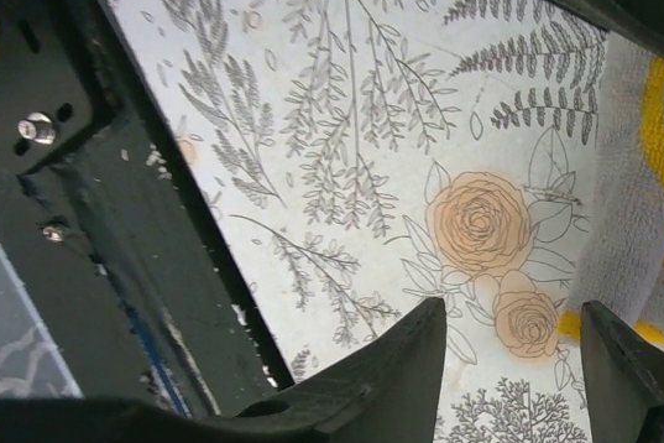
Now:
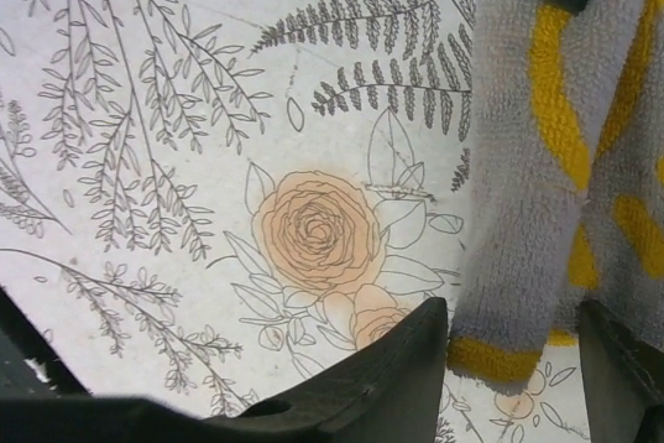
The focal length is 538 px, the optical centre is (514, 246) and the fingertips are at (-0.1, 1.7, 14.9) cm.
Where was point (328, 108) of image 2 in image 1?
[503, 123]
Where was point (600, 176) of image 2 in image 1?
out of view
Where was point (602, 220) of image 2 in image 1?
out of view
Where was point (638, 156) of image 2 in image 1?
out of view
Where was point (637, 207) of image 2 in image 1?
out of view
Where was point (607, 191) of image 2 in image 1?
out of view
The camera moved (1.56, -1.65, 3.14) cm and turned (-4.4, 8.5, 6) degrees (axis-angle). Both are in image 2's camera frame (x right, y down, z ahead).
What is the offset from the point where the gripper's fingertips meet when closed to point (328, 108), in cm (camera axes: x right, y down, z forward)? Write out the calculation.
In image 1: (503, 123)
Lens distortion: small
With the camera's turn undone = (503, 123) rotated by (4.4, -8.5, -6) degrees = (406, 82)
Parallax in x = 406 - 328 = 78 px
Pixels from centre = 406 - 514 = -108 px
Depth = (focal length · move right - pixels from centre · move ahead) / parallax = (538 · 1.56 - (-108) · 3.14) / 78 = (839.28 - (-339.12)) / 78 = 1178.4 / 78 = 15.1 cm
Right of the camera = (x - centre x) · depth / focal length = (328 - 514) · 15.1 / 538 = -5.2 cm
Down from the camera = (y - centre y) · depth / focal length = (108 - 246) · 15.1 / 538 = -3.9 cm
Offset = (right, down, depth) - fingertips = (-5.2, -3.9, 15.1) - (-0.1, 1.7, 14.9) = (-5.1, -5.6, 0.2) cm
Is that point where the fingertips would close? no
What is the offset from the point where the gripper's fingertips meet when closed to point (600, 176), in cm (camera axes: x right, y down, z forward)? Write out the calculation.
In image 1: out of view, so can't triangulate
Estimated depth ≈ 13.7 cm
Right of the camera = (x - centre x) · depth / focal length = (600 - 514) · 13.7 / 538 = 2.2 cm
Down from the camera = (y - centre y) · depth / focal length = (176 - 246) · 13.7 / 538 = -1.8 cm
Offset = (right, down, depth) - fingertips = (2.2, -1.8, 13.7) - (-0.1, 1.7, 14.9) = (2.3, -3.5, -1.2) cm
Is that point where the fingertips would close? no
